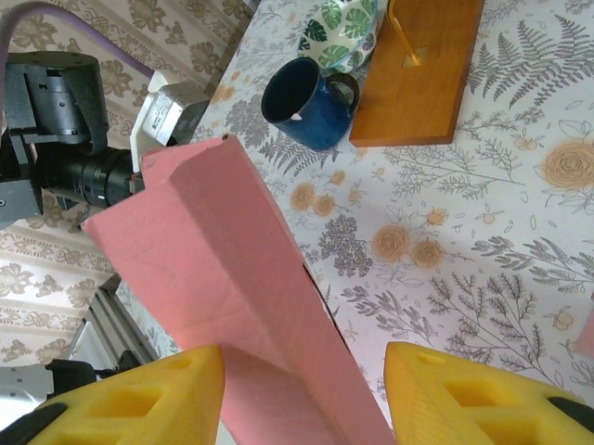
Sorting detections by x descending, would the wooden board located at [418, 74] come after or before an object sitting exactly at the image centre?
before
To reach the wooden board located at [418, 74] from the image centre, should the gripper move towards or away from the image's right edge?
towards
